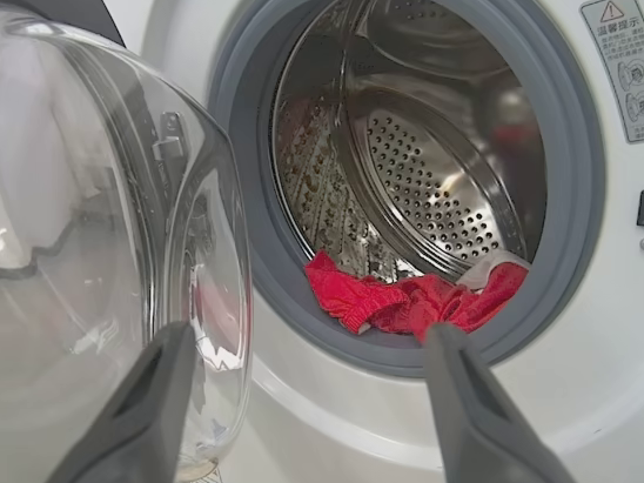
What's the camera's distance to the clothes at (409, 299)? (in mm)
=> 538 millimetres
What's the camera's distance to the surface at (529, 139)? (in mm)
=> 736 millimetres
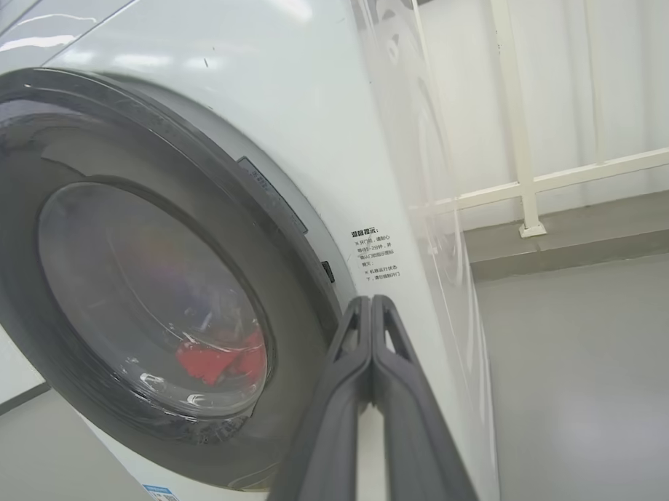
What's the camera's distance to the white railing at (528, 184)? (in mm)
=> 1110 millimetres
What's the camera's distance to the surface at (569, 473)? (in mm)
=> 509 millimetres
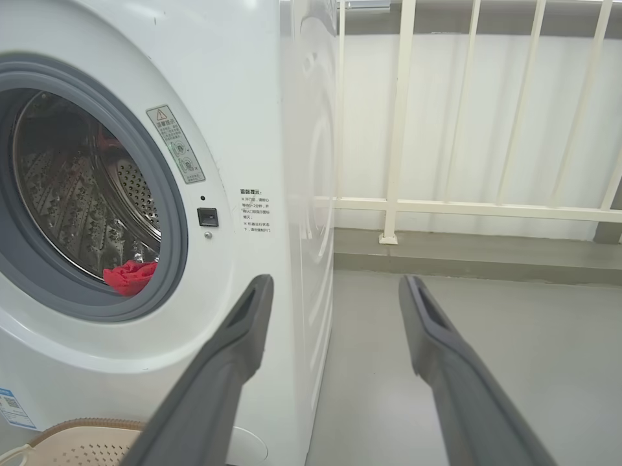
What's the camera's distance to the surface at (361, 222)? (in mm)
=> 1413 millimetres
What's the camera's distance to the white railing at (495, 207)? (in mm)
=> 1223 millimetres
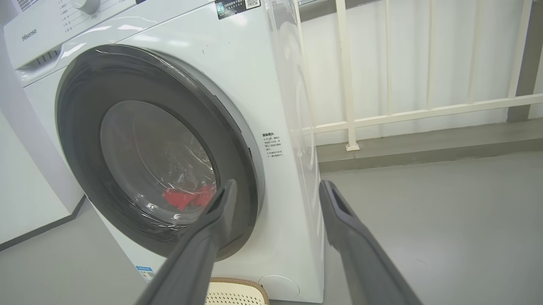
What's the camera's distance to the surface at (365, 114)? (in mm)
=> 1266 millimetres
What's the camera's distance to the surface at (390, 87)? (in mm)
=> 1149 millimetres
